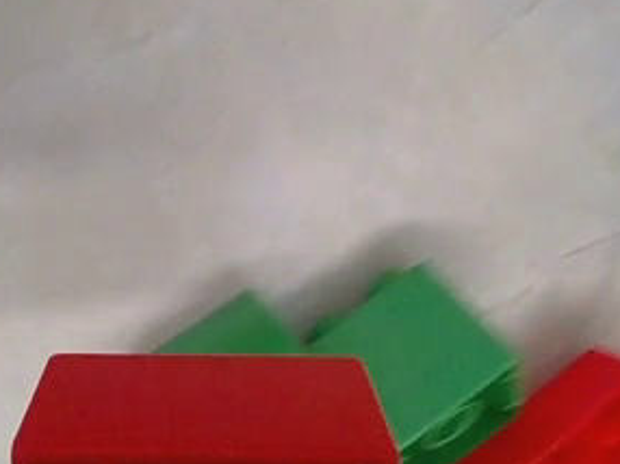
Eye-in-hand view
**Question:** the depth at point (128,230)?
(1) 0.103 m
(2) 0.176 m
**Answer:** 2

**Question:** In this image, is point (198,144) over 0.4 m away from the camera?
(1) No
(2) Yes
**Answer:** 1

**Question:** How far does the camera sit from point (521,40)?
(1) 0.100 m
(2) 0.195 m
**Answer:** 2

**Question:** Which is the closer of the two, point (493,321) or point (250,434)?
(1) point (250,434)
(2) point (493,321)
**Answer:** 1

**Question:** What's the distance to point (493,18) from the camera position?
(1) 0.193 m
(2) 0.424 m
(3) 0.931 m
**Answer:** 1

**Question:** Give me the depth of point (456,196).
(1) 0.103 m
(2) 0.194 m
(3) 0.366 m
**Answer:** 2

**Question:** How far is point (521,40) to point (198,144)?
(1) 0.158 m
(2) 0.333 m
(3) 0.075 m
**Answer:** 3

